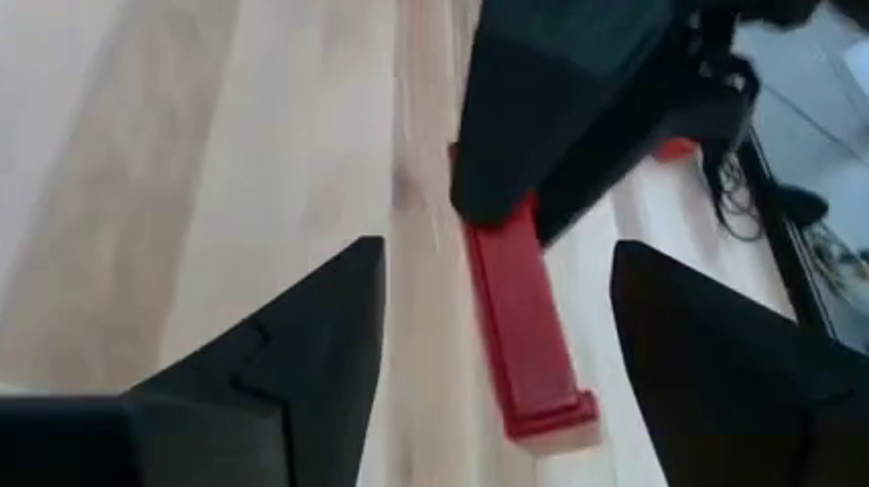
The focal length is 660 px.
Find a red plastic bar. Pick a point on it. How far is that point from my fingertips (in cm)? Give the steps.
Where the fingertips would meet: pixel (503, 266), depth ≈ 10.9 cm
Red plastic bar: pixel (545, 402), depth ≈ 11.2 cm
Ahead = object depth − fingertip depth = 11.2 − 10.9 = 0.3 cm
Right of the fingertips ≈ 0.7 cm
Down from the fingertips ≈ 2.4 cm
Total distance = √(ahead² + right² + down²) = √(0.3² + 0.7² + 2.4²) = 2.5 cm
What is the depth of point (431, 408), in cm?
26.1
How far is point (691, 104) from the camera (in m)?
0.17
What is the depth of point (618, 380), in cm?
34.7
